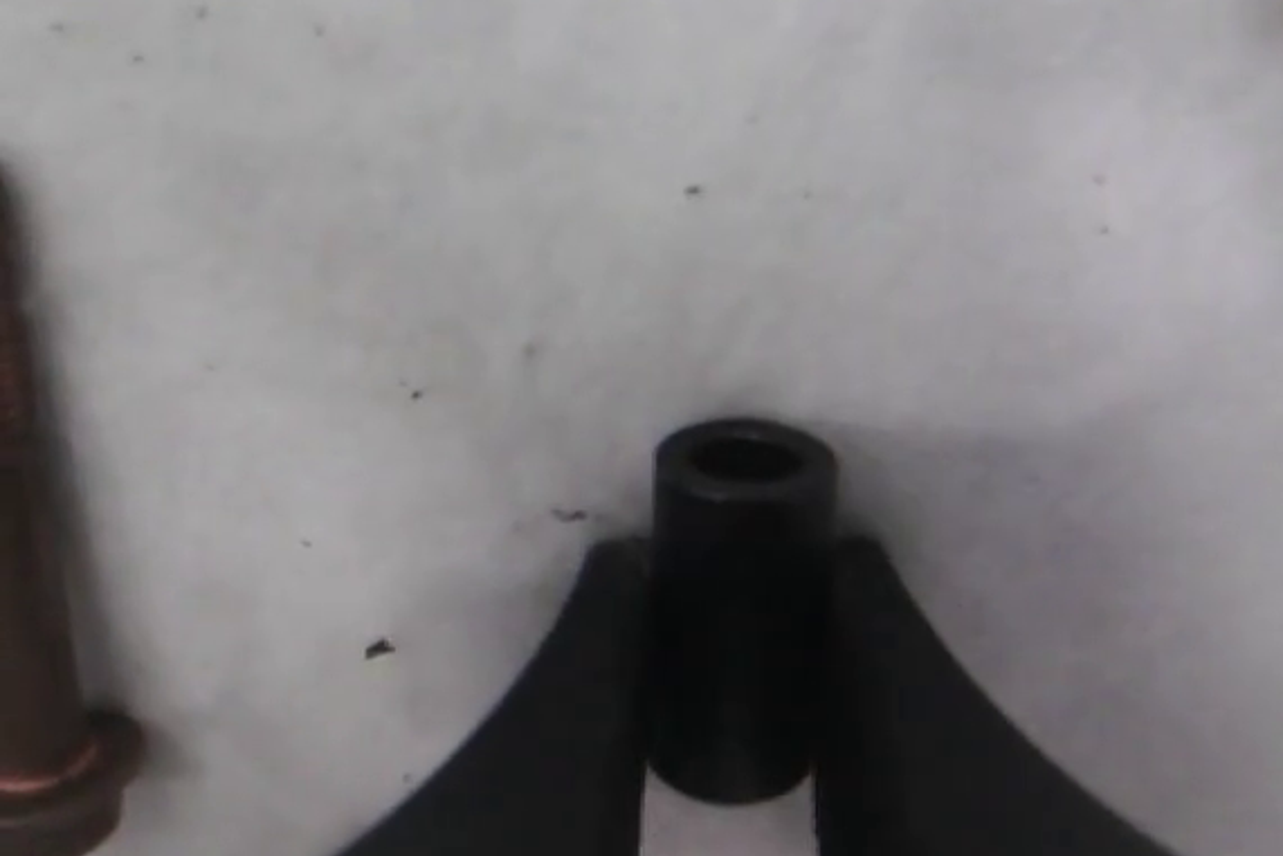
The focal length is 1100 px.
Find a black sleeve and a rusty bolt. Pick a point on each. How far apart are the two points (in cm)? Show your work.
Black sleeve: at (744, 609), depth ≈ 10.1 cm
Rusty bolt: at (34, 720), depth ≈ 11.5 cm
Difference across the image ≈ 7.5 cm
Depth difference = 11.5 - 10.1 = 1.4 cm
Straight-line distance = √(difference across the image² + depth difference²) = √(7.5² + 1.4²) = 7.6 cm
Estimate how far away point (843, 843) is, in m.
0.087
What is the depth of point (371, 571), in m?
0.122
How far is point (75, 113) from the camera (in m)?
0.106
